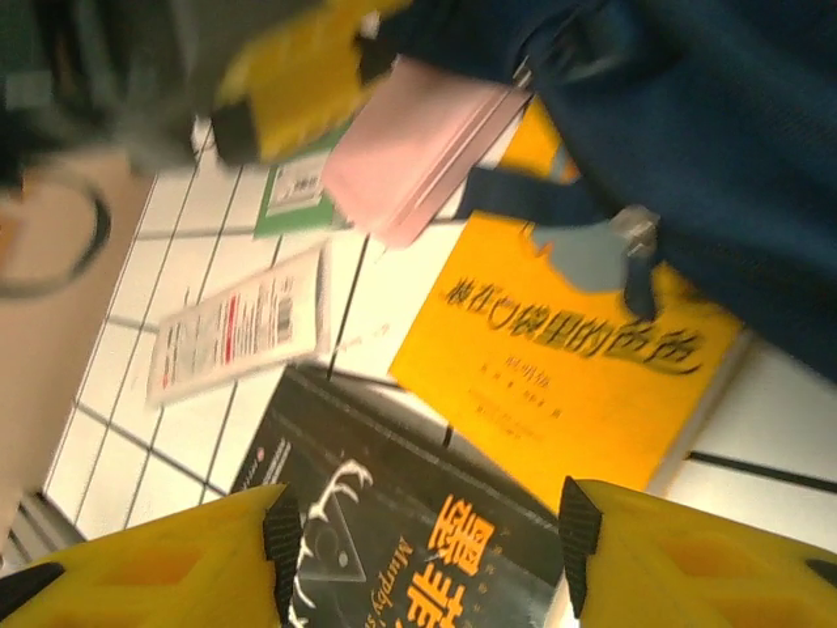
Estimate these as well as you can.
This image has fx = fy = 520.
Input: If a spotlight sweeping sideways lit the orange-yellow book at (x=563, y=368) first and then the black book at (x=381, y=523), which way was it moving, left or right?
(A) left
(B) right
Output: (A) left
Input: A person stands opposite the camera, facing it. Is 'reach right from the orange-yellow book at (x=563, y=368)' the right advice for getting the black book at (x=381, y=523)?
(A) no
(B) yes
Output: (B) yes
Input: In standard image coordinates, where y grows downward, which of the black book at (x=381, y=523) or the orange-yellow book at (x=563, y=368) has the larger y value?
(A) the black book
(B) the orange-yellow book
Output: (A) the black book
